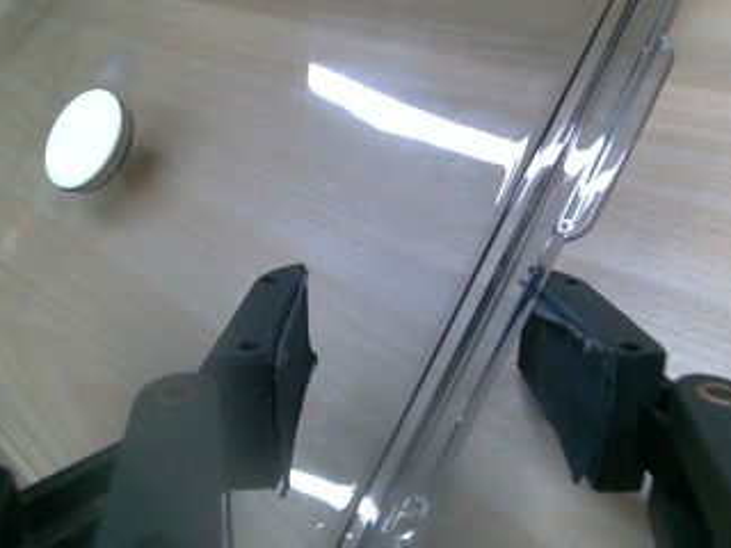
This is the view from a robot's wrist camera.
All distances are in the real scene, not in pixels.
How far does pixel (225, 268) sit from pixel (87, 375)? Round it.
2 inches

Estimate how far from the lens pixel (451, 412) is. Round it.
4 inches

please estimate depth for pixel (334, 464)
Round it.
5 inches

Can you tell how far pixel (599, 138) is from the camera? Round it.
5 inches

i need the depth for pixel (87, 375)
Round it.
6 inches

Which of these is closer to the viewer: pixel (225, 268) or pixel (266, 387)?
pixel (266, 387)

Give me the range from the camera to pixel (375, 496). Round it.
4 inches

